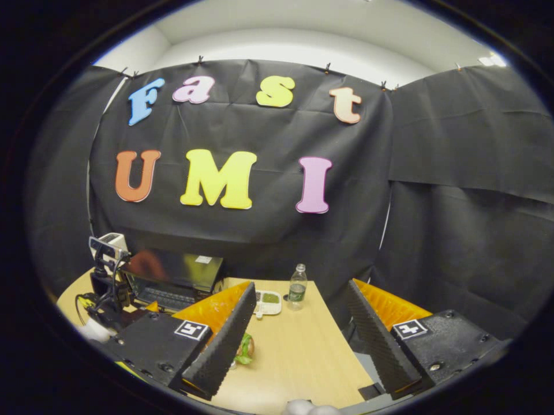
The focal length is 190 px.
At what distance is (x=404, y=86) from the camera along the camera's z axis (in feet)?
2.198

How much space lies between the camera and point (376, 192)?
87.2 cm

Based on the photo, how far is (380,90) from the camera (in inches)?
32.73

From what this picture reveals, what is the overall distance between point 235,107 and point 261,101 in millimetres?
138

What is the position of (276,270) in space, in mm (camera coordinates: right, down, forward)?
(-9, 353, 880)

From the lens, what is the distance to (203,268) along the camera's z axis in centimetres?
52.5

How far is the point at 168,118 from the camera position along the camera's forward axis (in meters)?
0.770

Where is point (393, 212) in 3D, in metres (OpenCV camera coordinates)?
(0.593, 0.026, 0.829)

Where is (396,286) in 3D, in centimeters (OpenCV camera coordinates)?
(57.1, 43.5, 69.7)

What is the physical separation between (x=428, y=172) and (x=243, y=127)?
0.878 m

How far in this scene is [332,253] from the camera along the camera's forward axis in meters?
0.892

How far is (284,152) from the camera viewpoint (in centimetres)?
83.7

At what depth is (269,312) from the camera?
55.3 centimetres

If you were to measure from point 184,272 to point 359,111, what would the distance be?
45.74 inches

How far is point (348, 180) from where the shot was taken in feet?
2.877

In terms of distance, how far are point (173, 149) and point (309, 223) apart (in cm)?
79.9

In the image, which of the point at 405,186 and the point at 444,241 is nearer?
the point at 444,241

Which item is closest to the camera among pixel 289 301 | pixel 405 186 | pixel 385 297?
pixel 385 297

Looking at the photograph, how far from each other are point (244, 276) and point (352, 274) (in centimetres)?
58.2

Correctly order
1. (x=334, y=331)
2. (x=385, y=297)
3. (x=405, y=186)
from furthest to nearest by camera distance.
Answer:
(x=405, y=186) → (x=334, y=331) → (x=385, y=297)

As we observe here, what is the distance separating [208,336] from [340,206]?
34.92 inches

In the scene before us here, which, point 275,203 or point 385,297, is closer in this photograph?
point 385,297

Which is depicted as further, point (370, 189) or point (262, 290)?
point (370, 189)
